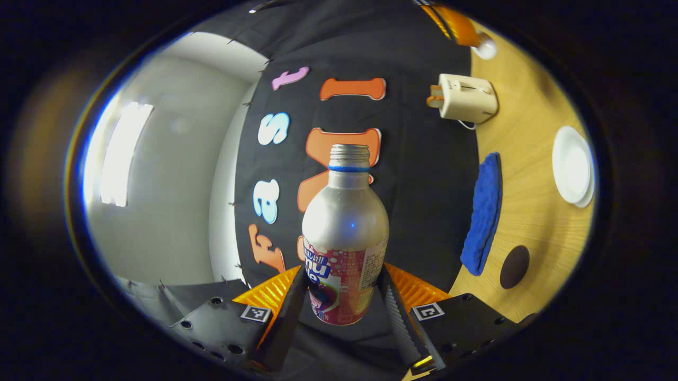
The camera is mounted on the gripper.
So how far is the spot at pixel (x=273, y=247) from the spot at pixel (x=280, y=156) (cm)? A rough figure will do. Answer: Around 58 cm.
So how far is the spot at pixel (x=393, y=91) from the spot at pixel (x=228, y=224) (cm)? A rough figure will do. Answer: Around 163 cm.
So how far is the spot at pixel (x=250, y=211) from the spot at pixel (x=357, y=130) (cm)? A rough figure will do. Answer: Around 85 cm.
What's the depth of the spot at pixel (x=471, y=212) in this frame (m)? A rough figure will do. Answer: 0.45 m.
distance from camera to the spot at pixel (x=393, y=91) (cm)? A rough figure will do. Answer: Maybe 56 cm.
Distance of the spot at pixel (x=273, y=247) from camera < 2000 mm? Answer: Yes.
